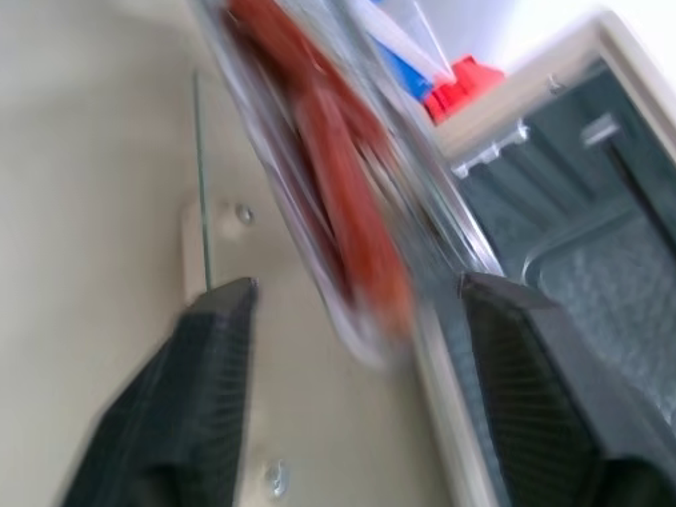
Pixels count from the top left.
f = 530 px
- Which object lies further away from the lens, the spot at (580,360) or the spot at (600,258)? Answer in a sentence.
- Seen from the camera, of the spot at (580,360) and the spot at (600,258) the further one is the spot at (600,258).
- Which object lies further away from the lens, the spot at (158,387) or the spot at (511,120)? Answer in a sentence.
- Seen from the camera, of the spot at (158,387) and the spot at (511,120) the further one is the spot at (511,120).
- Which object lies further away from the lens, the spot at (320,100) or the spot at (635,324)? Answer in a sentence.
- Seen from the camera, of the spot at (320,100) and the spot at (635,324) the further one is the spot at (635,324).
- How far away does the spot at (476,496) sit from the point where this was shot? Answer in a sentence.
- The camera is separated from the spot at (476,496) by 27.4 cm.
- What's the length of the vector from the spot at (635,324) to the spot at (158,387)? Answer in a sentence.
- As the crow flies, the spot at (635,324) to the spot at (158,387) is 40.3 cm.
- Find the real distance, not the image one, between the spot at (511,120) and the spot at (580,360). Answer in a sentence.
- The estimated distance from the spot at (580,360) to the spot at (511,120) is 29.4 cm.
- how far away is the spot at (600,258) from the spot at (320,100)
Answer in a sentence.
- The spot at (600,258) lies at a distance from the spot at (320,100) of about 30.8 cm.
